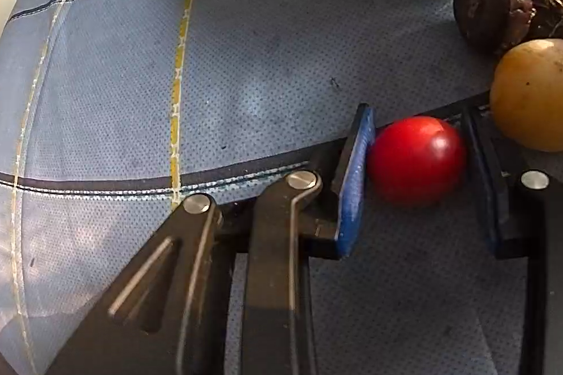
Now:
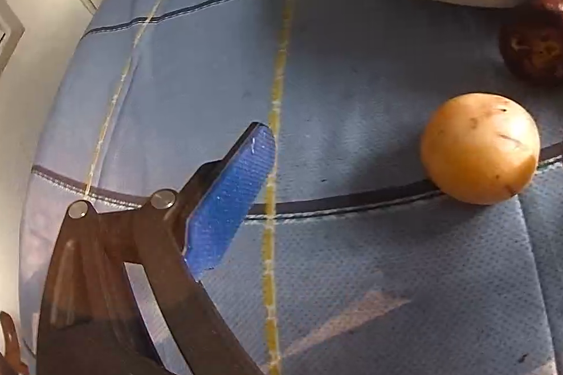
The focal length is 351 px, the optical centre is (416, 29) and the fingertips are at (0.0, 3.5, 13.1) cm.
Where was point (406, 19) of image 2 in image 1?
out of view
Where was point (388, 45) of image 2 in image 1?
[290, 5]
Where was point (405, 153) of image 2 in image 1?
[303, 113]
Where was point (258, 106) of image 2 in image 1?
[162, 75]
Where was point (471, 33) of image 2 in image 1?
out of view
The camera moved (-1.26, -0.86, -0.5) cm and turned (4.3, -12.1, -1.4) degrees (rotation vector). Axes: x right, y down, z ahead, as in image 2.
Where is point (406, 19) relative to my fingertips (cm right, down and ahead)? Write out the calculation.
Match in image 1: out of view, so can't triangulate
Estimated depth ≈ 19.6 cm
Right of the camera = (x - centre x) × depth / focal length = (406 - 416) × 19.6 / 351 = -0.6 cm
Down from the camera = (y - centre y) × depth / focal length = (19 - 29) × 19.6 / 351 = -0.6 cm
Offset = (right, down, depth) - fingertips = (-0.6, -0.6, 19.6) - (0.0, 3.5, 13.1) = (-0.6, -4.1, 6.5) cm
Between the fingers? no
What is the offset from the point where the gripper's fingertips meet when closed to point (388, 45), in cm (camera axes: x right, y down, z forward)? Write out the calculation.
Match in image 1: (290, 5)
Lens distortion: too large to triangulate
Estimated depth ≈ 18.4 cm
Right of the camera = (x - centre x) × depth / focal length = (388 - 416) × 18.4 / 351 = -1.5 cm
Down from the camera = (y - centre y) × depth / focal length = (45 - 29) × 18.4 / 351 = 0.8 cm
Offset = (right, down, depth) - fingertips = (-1.5, 0.8, 18.4) - (0.0, 3.5, 13.1) = (-1.5, -2.7, 5.3) cm
Between the fingers? no
